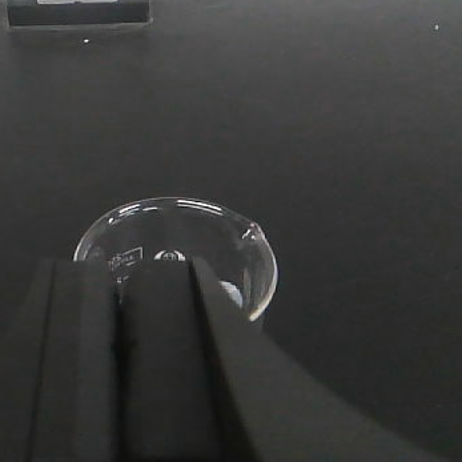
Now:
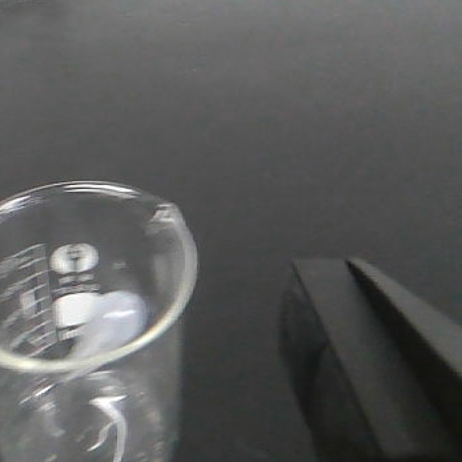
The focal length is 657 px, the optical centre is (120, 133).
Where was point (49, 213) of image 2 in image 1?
[156, 221]
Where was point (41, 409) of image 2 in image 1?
hidden
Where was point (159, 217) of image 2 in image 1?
[248, 235]
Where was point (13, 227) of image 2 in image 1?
[127, 229]
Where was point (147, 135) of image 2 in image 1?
[227, 164]
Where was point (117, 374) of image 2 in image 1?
hidden
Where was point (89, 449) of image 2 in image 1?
hidden
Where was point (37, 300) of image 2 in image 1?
hidden
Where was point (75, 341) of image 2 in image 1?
hidden
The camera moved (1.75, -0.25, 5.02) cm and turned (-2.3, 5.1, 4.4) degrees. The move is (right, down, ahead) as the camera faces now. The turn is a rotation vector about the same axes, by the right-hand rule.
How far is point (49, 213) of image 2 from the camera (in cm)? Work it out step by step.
In image 1: (156, 221)
Lens distortion: small
Corrected for the turn = (156, 221) rotated by (2.3, -5.1, -4.4) degrees = (103, 193)
Disparity in x = 103 - 49 = 54 px
Pixels from centre = 103 - 120 = -17 px
Depth = (focal length * move right - pixels from centre * move ahead) / disparity = (657 * 1.75 - (-17) * 5.02) / 54 = (1149.75 - (-85.34)) / 54 = 1235.09 / 54 = 22.9 cm
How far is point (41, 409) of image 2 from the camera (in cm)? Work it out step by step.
In image 1: hidden, so can't triangulate
Estimated depth ~ 19.1 cm
